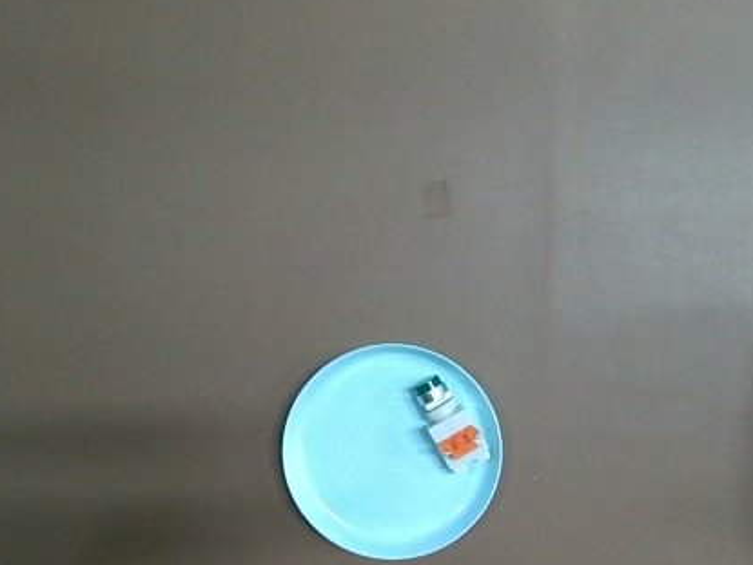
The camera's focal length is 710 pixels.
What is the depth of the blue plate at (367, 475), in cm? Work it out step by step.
Real size: about 18.5 cm
Opposite edges: (282, 451), (501, 451)
Size in pixels = 501 - 282 = 219 px
Distance from the camera = focal length * real size / size in pixels = 710 * 18.5 / 219 = 60.0 cm
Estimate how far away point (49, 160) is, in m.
0.577
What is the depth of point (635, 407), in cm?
60.6
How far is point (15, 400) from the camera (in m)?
0.597
